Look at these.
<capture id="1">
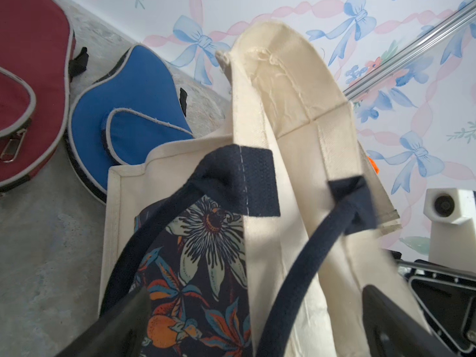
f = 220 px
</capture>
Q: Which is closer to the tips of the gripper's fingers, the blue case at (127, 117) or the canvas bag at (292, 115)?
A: The canvas bag.
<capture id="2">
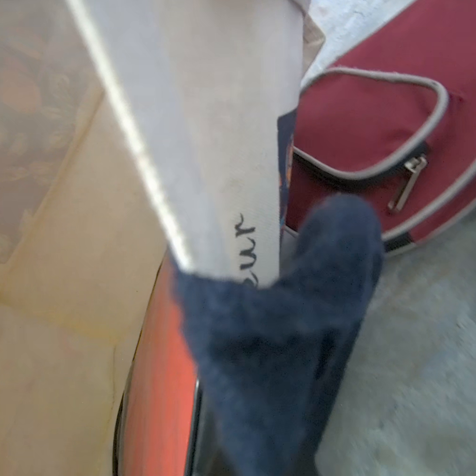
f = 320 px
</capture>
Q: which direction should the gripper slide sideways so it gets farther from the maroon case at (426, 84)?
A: Left.
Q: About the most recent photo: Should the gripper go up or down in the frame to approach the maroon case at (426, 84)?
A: Up.
